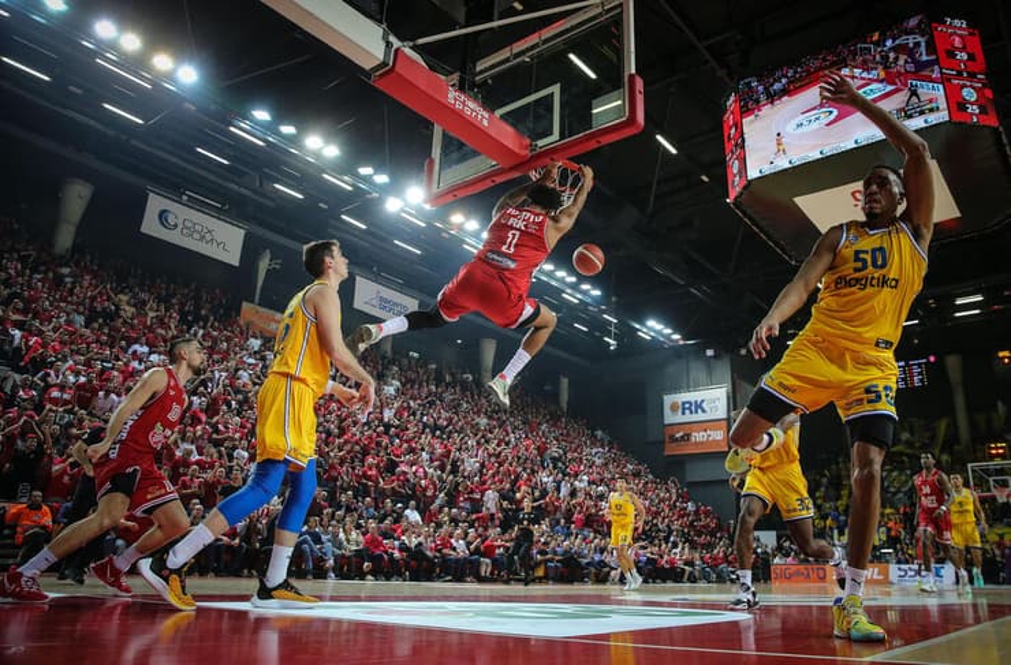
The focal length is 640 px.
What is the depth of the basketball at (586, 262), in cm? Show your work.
Edge pixels: (589, 243), (589, 277)
Real size ≈ 29.4 cm
Size in the image = 277 − 243 = 34 px
Depth = focal length × real size / size in the image = 640 × 29.4 / 34 = 553.4 cm
